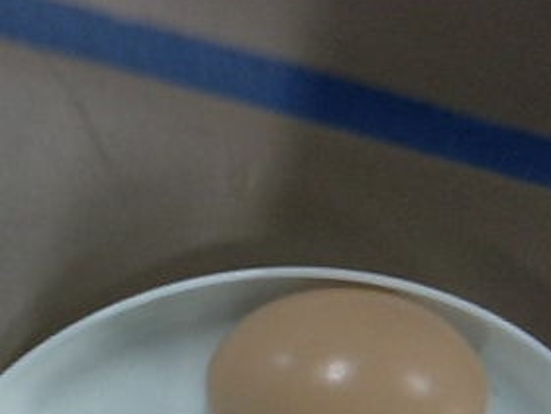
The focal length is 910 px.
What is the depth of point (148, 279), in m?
0.20
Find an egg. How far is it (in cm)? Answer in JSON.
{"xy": [351, 385], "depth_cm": 17.5}
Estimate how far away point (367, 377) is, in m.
0.17
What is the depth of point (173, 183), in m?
0.19
